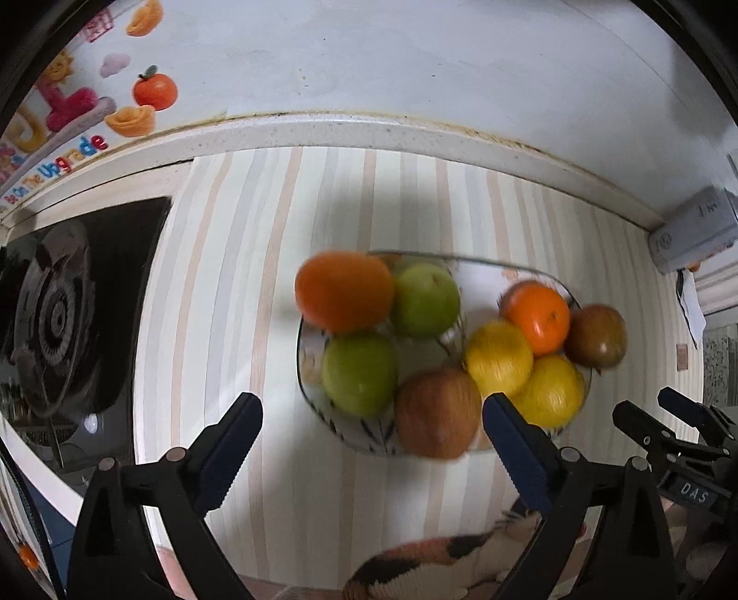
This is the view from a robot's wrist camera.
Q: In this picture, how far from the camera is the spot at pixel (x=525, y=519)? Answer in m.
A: 0.208 m.
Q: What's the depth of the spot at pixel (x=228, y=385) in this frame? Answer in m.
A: 0.218 m.
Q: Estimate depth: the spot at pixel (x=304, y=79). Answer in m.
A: 0.192 m.
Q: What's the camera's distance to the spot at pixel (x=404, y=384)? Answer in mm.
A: 182 mm.
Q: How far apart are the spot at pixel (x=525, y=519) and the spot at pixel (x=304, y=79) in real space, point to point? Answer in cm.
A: 49.2 cm.
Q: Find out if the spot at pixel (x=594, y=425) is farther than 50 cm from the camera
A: No.
